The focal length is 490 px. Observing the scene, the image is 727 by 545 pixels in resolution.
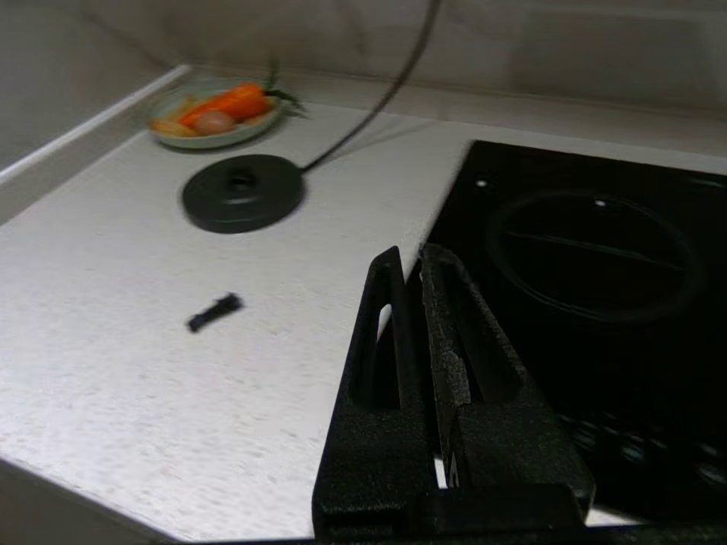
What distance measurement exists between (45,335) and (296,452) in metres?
0.259

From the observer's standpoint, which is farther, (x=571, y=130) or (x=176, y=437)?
(x=571, y=130)

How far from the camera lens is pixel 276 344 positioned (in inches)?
16.07

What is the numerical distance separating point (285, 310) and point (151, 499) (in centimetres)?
17.7

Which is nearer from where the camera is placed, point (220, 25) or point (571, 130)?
point (571, 130)

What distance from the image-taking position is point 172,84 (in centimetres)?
74.8

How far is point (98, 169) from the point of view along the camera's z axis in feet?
2.099

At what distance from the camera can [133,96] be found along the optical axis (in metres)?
0.701

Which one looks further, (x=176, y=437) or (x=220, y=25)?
(x=220, y=25)

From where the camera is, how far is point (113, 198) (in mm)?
586

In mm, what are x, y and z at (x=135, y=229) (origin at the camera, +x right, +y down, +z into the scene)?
(-248, -46, 537)

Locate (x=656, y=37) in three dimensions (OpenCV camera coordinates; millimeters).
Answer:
(332, -266, 537)

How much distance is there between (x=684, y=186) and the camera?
525 mm

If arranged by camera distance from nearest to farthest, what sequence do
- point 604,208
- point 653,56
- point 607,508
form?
point 607,508, point 604,208, point 653,56

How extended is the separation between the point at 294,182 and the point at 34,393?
317 millimetres

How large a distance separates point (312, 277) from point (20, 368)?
252 millimetres

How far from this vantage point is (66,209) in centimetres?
57.5

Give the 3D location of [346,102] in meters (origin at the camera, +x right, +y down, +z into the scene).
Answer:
(-0.025, -0.251, 0.722)

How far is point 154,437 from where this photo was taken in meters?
0.353

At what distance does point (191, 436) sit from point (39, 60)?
0.494 meters

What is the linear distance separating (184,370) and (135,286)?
124mm

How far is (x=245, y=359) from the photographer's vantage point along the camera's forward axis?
1.310ft

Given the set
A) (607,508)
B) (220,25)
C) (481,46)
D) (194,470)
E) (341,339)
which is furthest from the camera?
(220,25)
